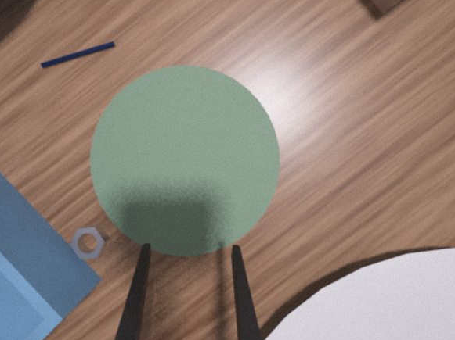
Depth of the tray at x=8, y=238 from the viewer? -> About 156 millimeters.
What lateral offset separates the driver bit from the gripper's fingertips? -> Left by 64 millimeters.
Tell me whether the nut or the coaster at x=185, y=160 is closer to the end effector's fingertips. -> The coaster.
